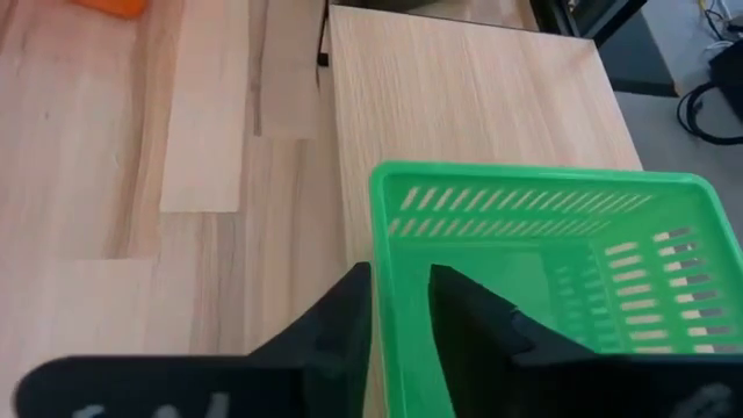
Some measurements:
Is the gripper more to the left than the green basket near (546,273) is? yes
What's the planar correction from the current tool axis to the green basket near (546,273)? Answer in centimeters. Shift 8.4 centimetres to the right and 4.6 centimetres down.
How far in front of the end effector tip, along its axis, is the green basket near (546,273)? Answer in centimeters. Roughly 8.0 centimetres ahead of the tips.
